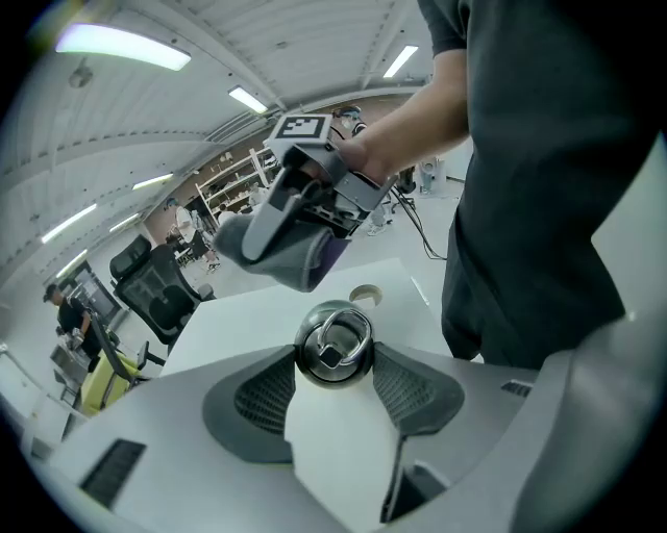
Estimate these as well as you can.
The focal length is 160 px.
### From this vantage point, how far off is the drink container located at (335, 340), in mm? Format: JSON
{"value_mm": 102}

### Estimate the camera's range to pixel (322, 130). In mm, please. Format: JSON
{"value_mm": 138}

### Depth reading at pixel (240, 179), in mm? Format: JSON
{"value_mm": 3391}

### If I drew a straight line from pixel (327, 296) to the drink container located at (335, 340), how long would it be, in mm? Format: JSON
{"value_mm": 209}

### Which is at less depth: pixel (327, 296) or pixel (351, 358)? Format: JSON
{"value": "pixel (351, 358)"}

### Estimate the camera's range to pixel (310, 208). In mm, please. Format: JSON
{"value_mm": 189}

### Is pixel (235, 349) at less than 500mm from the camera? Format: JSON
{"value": true}

